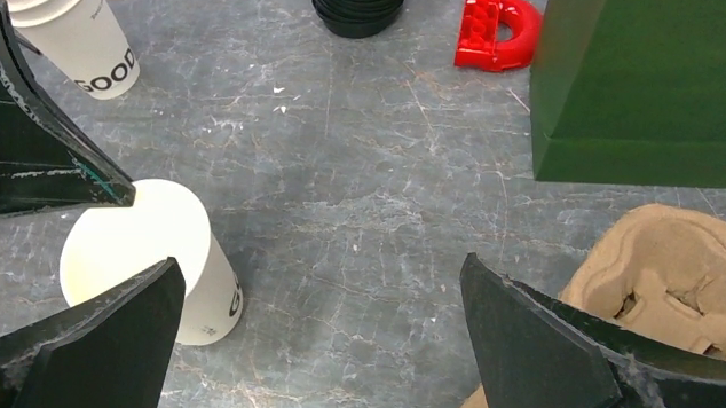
tool tip to the cup near [120, 240] along axis: 0.09 m
left or right the cup near [120, 240]: Left
